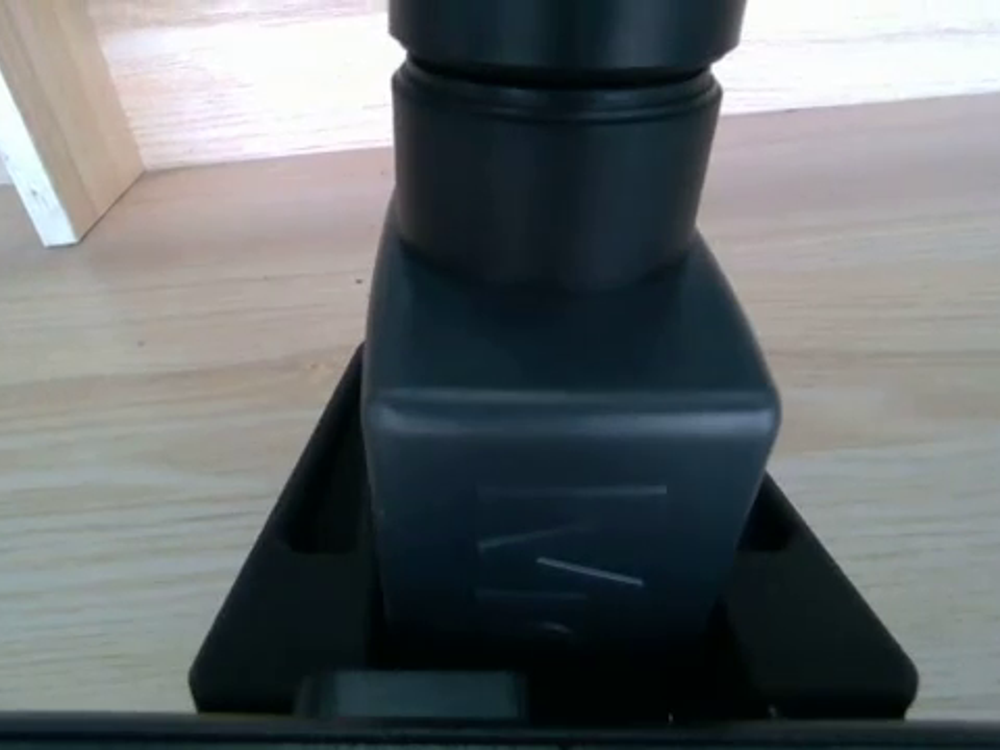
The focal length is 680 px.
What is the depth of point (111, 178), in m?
0.386
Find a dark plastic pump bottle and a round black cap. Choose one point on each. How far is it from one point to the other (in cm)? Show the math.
Dark plastic pump bottle: at (571, 409), depth ≈ 6.0 cm
Round black cap: at (501, 38), depth ≈ 5.8 cm
Difference in the image plane ≈ 3.3 cm
Depth difference = 6.0 - 5.8 = 0.2 cm
Total distance = √(difference in the image plane² + depth difference²) = √(3.3² + 0.2²) = 3.3 cm
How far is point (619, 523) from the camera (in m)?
0.066
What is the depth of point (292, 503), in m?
0.084
